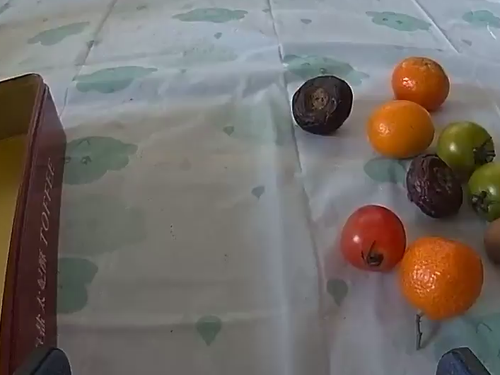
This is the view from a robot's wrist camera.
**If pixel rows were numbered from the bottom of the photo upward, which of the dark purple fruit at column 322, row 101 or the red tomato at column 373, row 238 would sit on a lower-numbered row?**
the red tomato

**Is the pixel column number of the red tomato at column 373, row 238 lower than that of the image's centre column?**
no

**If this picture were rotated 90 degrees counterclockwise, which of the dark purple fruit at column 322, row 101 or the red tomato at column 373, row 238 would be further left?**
the dark purple fruit

